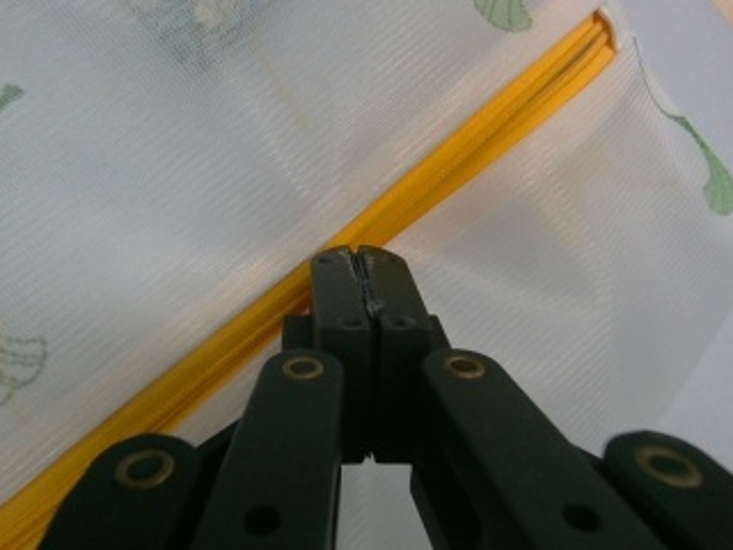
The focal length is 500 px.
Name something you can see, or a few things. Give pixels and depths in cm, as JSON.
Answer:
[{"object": "orange zipper", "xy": [479, 138], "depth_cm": 13.7}]

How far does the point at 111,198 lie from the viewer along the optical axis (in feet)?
0.34

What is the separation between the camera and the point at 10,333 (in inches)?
3.69

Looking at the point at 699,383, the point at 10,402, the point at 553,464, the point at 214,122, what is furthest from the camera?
the point at 699,383

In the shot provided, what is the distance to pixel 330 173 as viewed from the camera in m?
0.12

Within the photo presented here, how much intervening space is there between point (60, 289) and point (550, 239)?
0.401ft

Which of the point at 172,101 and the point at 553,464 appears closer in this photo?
the point at 553,464

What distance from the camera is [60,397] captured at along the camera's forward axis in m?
0.10

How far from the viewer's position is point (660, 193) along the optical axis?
0.16m

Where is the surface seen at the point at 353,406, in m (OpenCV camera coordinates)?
(-0.002, 0.020, 0.077)

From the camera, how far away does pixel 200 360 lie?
9.2cm

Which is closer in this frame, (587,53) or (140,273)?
(140,273)

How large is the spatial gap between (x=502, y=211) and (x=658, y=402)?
69mm

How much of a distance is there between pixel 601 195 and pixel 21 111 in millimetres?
150

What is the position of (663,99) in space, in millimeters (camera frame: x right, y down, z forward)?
(93, -55, 165)

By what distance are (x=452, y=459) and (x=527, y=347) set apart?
81 millimetres

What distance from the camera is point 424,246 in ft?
0.42

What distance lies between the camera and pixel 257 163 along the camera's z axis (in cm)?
11.6
